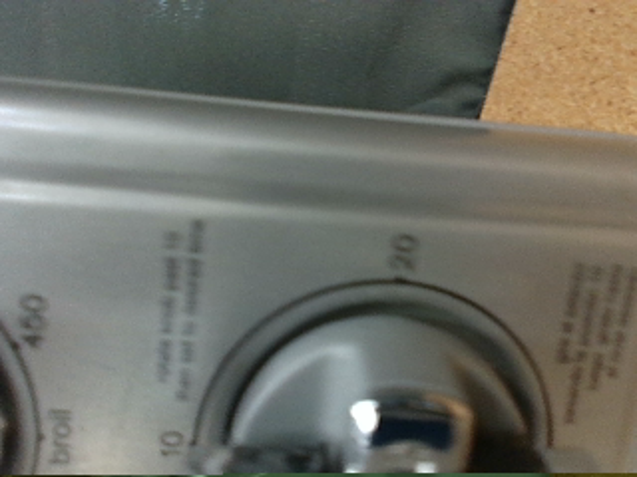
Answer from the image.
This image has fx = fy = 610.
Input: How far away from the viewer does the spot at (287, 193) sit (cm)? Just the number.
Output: 6.7
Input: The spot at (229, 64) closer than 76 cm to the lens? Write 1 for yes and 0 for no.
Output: 1
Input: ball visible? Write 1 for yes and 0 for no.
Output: 0
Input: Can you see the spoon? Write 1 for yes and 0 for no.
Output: 0
